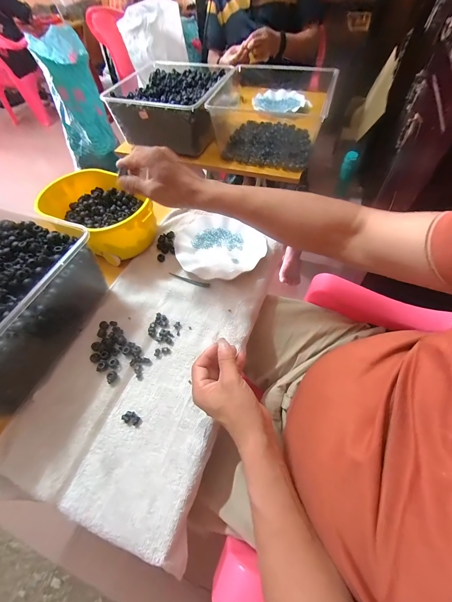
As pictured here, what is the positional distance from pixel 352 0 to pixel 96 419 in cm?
190.2

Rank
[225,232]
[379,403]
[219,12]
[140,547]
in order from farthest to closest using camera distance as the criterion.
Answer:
[219,12], [225,232], [140,547], [379,403]

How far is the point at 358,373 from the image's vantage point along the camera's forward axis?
29.4 cm

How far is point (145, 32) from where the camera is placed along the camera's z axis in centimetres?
104.7

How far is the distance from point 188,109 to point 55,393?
0.688 m

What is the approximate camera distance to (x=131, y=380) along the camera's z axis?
39.8 centimetres

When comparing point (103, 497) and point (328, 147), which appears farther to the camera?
point (328, 147)

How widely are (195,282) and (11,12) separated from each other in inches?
103.55

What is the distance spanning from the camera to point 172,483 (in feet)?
1.060

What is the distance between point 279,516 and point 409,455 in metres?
0.140

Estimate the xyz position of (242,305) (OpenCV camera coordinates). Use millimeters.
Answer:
(29, 9, 451)

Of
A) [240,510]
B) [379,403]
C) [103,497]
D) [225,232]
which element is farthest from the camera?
[225,232]

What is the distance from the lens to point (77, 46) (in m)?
1.205

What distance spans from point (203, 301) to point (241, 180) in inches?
17.86

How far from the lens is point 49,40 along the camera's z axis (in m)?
1.168

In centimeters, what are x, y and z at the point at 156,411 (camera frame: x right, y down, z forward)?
(-10.3, 16.4, 37.1)

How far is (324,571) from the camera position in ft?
0.756

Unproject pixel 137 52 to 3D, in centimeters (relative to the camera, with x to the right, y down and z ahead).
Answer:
(-39.5, -111.0, 111.9)

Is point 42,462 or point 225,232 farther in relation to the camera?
point 225,232

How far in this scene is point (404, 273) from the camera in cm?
32.3

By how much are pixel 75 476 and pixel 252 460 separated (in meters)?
0.246

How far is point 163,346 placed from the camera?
1.394 feet

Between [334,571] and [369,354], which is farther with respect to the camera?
[369,354]
